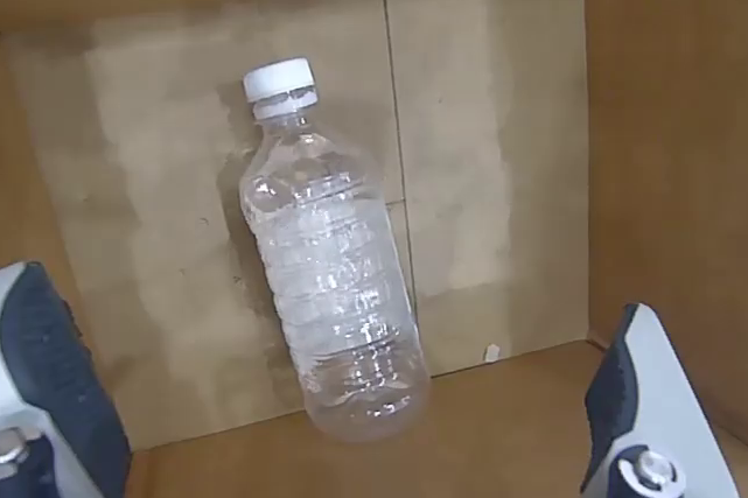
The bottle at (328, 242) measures 64 mm across.
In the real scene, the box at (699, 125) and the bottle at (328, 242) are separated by 173 mm, point to point.
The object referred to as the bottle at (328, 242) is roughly 185 mm long.
